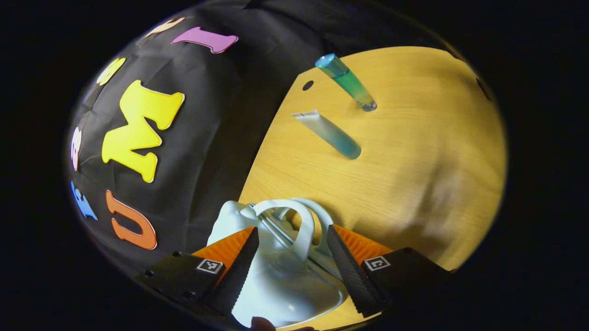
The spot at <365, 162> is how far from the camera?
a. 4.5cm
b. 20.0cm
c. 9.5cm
b.
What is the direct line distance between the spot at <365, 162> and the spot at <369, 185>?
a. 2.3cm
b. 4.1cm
b.
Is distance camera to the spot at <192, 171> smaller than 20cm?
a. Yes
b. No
b.
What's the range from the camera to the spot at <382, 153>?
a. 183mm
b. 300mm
a.
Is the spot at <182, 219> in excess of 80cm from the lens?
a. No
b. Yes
a.
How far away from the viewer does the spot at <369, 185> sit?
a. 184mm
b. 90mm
a.
